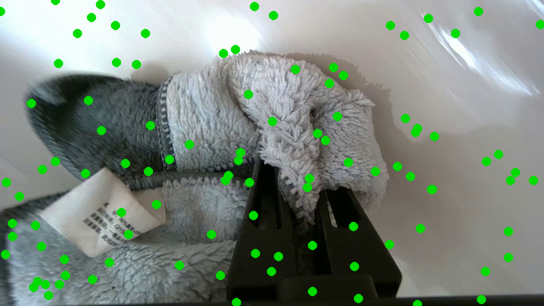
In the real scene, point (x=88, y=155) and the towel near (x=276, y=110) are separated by 0.090 m, point to point.
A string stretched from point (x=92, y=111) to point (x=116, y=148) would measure 0.019 m.
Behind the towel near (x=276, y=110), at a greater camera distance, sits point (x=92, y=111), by 0.020 m.
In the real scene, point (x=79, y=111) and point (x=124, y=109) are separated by 0.023 m, point to point.
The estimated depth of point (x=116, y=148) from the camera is 0.122 m.
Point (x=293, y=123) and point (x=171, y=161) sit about 0.055 m from each other.
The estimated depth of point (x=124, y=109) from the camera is 0.119 m.
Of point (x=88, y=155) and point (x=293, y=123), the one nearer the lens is point (x=293, y=123).
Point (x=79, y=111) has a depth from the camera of 0.122 m.
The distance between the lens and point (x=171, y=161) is 0.116 m.
